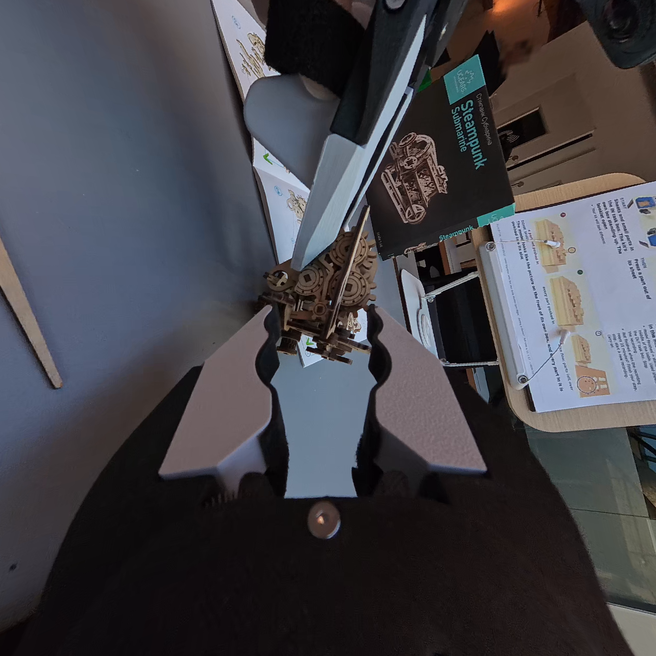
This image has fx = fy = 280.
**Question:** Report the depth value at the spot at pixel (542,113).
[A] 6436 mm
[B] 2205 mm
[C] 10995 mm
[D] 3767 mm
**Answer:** [D]

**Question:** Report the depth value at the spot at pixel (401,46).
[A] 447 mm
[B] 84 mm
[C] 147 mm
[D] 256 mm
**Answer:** [B]

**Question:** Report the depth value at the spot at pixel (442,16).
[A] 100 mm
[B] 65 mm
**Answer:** [A]

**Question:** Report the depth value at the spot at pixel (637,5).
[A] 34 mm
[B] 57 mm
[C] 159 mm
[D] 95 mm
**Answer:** [D]

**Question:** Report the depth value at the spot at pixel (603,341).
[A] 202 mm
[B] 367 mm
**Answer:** [B]

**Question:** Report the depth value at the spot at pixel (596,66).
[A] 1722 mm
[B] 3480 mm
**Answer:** [B]

